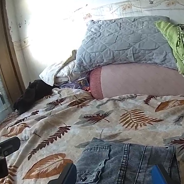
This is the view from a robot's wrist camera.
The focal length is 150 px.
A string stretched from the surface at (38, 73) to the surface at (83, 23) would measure 660 mm.
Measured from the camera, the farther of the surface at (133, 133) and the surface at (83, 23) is the surface at (83, 23).
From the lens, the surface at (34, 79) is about 1491 mm away.
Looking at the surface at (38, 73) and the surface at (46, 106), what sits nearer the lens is the surface at (46, 106).
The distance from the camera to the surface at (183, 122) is 442 mm.
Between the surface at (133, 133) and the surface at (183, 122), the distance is 184 mm.
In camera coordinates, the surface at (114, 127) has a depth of 529 mm.
